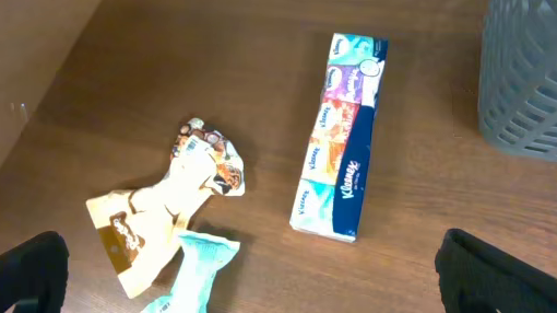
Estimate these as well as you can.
Side to side, the width of the Kleenex tissue pack near 327,210 is about sixty-eight millimetres.
Taking depth into account, the teal packet near 211,251 and the Kleenex tissue pack near 327,210 are one hundred fifty millimetres apart.
